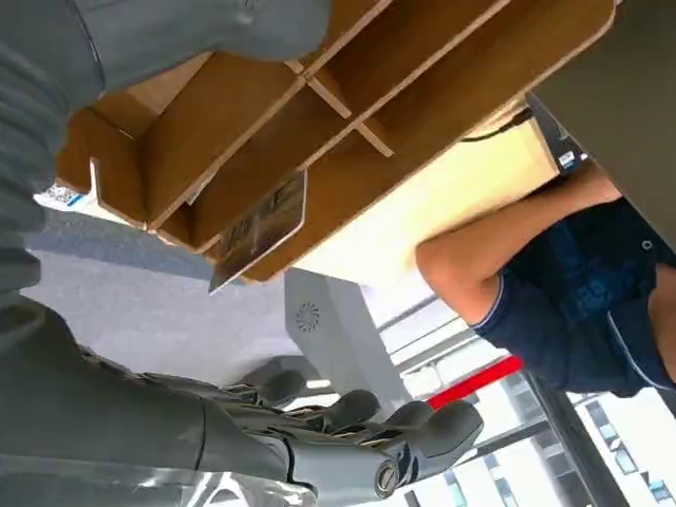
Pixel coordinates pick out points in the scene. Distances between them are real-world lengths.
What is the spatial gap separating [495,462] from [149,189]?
350.2cm

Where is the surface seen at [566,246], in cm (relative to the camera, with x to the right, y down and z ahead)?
(35.5, -1.1, 69.4)

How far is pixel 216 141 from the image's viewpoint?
0.641 feet

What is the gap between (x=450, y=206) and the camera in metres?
0.559

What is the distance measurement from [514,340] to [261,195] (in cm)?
55.5

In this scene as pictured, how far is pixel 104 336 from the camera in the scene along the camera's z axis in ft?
6.806

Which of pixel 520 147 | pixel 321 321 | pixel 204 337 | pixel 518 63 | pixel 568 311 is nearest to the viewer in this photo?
pixel 518 63

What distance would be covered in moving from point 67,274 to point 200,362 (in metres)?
1.257

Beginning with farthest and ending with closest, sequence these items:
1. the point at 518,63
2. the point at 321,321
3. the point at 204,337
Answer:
the point at 204,337, the point at 321,321, the point at 518,63

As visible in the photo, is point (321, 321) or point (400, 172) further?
point (321, 321)

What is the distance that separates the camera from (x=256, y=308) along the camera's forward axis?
2.468 m

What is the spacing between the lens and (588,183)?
588 millimetres

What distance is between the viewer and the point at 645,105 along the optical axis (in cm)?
24.5

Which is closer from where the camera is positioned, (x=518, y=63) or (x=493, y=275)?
(x=518, y=63)

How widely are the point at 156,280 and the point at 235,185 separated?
70.96 inches

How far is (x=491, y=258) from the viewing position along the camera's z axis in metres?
0.599

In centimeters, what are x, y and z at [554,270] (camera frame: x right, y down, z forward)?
(33.4, 2.7, 69.3)

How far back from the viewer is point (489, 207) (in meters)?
0.607

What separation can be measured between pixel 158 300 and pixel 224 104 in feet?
6.484

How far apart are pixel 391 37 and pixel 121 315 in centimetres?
207.6

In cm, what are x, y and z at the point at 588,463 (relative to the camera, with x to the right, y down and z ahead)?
(146.6, 122.6, 258.9)

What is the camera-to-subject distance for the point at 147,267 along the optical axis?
5.976 ft

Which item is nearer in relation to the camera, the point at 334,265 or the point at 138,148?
the point at 138,148
